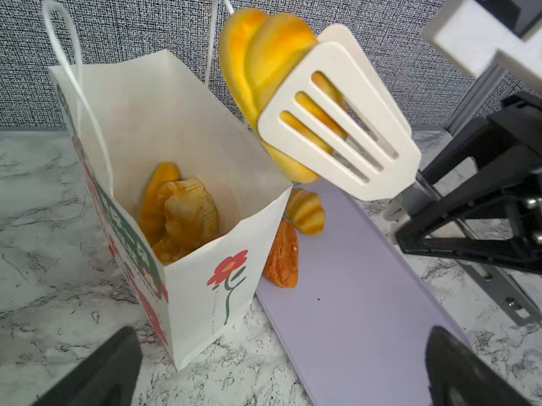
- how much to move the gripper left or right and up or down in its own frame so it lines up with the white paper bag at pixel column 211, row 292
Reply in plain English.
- To line the gripper up with the white paper bag at pixel column 211, row 292 in its own frame, it should move 56 mm left and 110 mm down.
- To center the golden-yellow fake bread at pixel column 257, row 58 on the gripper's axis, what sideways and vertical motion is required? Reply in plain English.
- Move the gripper 9 mm left and 72 mm up.
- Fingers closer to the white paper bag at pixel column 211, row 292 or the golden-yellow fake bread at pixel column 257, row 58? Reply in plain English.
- The golden-yellow fake bread is nearer.
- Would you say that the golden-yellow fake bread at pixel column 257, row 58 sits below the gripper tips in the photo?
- No.
